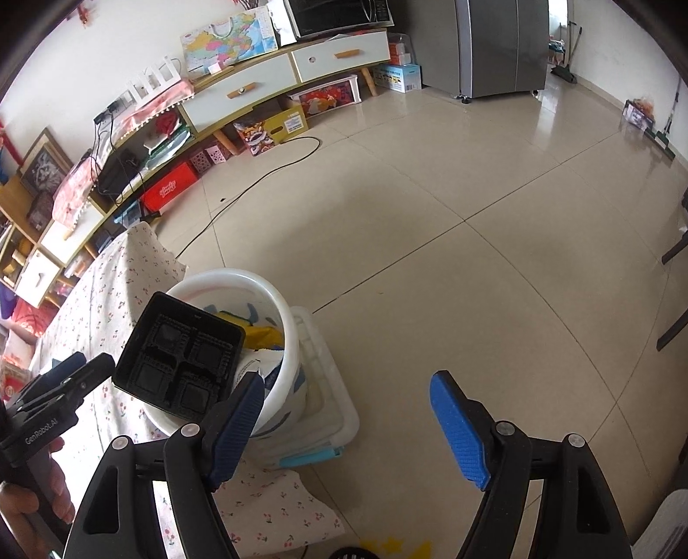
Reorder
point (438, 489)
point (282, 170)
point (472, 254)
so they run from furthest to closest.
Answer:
point (282, 170)
point (472, 254)
point (438, 489)

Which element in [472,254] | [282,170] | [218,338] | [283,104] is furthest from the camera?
[283,104]

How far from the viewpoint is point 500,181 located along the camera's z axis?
682mm

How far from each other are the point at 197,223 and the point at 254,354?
2.629 ft

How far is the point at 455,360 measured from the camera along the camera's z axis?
460mm

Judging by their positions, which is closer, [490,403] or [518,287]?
[490,403]

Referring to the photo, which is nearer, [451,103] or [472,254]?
[472,254]

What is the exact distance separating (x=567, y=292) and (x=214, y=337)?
68.9 centimetres

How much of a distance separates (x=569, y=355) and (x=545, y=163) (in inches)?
27.67

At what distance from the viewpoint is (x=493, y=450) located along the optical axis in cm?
5.8

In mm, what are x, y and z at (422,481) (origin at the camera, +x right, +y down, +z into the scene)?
(136, 346, 355)

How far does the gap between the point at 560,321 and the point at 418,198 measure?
0.475 metres

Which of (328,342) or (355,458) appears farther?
(328,342)

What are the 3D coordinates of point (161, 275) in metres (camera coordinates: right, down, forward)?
(-0.348, -0.017, 0.430)

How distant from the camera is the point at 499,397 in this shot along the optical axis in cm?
40.2

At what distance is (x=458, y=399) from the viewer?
0.083m

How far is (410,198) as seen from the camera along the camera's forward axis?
699 millimetres

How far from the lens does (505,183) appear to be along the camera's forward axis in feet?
2.217

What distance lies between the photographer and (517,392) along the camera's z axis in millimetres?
397

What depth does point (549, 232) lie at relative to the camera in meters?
0.559

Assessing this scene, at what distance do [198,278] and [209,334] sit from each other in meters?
0.068

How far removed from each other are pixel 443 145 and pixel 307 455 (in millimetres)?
958

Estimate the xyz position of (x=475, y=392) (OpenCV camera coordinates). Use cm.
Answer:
(24.1, 20.2, 41.9)
